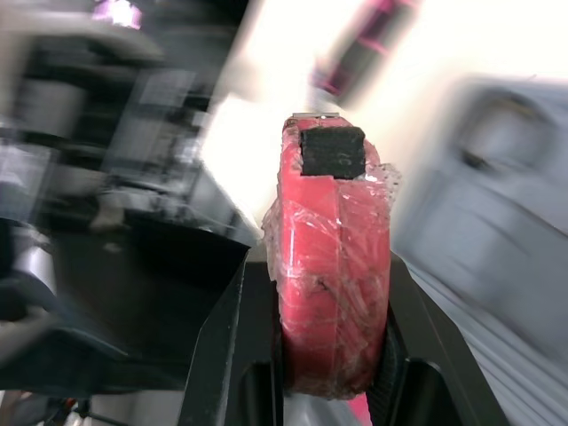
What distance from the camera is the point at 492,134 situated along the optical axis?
176 mm

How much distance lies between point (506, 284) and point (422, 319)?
125 millimetres

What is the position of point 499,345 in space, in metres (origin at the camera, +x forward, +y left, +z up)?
(0.150, -0.093, -0.057)

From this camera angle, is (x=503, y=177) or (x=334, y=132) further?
(x=503, y=177)

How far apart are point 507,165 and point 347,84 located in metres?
0.17

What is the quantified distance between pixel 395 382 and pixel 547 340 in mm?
123

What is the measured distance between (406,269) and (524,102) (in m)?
0.14

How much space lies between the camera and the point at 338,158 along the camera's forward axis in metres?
0.06

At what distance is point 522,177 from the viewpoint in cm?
16.1

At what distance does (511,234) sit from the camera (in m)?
0.16

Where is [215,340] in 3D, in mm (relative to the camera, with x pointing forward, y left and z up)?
(59, 12, -21)

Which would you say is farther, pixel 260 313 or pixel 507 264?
pixel 507 264

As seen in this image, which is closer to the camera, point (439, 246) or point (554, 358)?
point (554, 358)

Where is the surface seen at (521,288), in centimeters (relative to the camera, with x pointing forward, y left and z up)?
(15.3, -10.5, -3.3)

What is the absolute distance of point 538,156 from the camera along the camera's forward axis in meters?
0.16

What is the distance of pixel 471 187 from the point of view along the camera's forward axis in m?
0.18

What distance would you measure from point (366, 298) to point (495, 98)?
17.1 cm

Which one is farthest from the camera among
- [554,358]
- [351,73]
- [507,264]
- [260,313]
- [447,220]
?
[351,73]

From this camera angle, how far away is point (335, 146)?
64 mm

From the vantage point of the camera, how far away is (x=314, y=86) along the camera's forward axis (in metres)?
0.34

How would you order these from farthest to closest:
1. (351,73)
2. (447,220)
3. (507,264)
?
(351,73) > (447,220) > (507,264)

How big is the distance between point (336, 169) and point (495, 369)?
141 millimetres

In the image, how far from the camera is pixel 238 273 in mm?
73
